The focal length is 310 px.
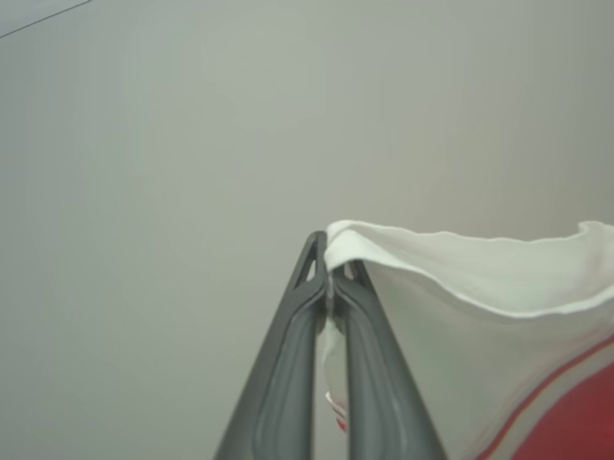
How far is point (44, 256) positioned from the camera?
426 millimetres

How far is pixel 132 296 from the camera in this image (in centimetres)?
41.6

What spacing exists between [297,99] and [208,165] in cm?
13.9

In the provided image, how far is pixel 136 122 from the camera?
0.40 meters

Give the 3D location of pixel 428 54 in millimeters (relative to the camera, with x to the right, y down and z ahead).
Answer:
(149, -216, 370)

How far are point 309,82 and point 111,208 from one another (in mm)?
303

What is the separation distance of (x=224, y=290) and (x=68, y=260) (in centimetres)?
21.8

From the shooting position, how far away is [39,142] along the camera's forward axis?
1.363 feet

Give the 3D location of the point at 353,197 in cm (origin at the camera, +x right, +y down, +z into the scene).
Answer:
(5.6, -4.0, 37.8)

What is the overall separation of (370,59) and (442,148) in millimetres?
141

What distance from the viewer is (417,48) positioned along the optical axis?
37.1cm

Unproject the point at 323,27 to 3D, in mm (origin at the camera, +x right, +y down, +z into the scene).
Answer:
(20, -252, 378)

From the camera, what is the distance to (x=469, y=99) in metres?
0.37

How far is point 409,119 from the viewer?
37.6cm

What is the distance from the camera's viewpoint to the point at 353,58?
37.6 centimetres

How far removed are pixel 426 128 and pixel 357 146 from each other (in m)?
0.09

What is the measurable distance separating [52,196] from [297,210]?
1.080 feet

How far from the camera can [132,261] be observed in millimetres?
415
